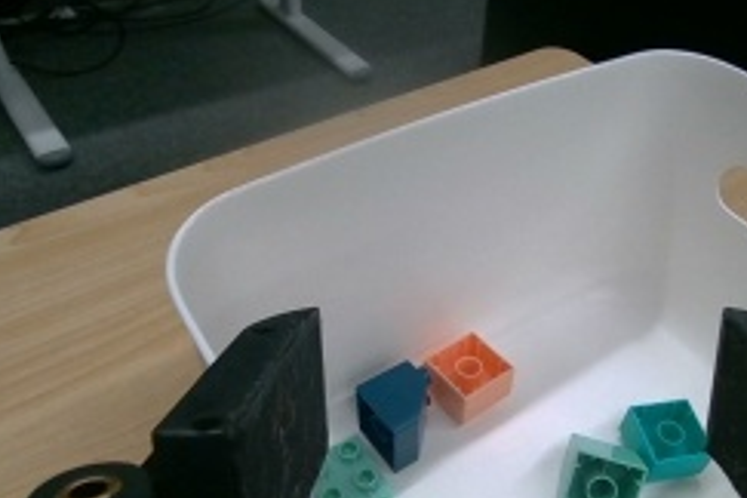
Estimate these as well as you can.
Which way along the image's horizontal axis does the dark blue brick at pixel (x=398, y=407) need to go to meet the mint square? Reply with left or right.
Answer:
right
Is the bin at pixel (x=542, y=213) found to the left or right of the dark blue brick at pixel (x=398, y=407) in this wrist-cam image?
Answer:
right
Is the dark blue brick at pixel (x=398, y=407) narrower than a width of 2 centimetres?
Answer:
no
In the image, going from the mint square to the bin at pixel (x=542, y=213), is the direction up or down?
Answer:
up
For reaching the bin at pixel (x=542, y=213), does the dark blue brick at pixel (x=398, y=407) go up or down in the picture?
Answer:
up
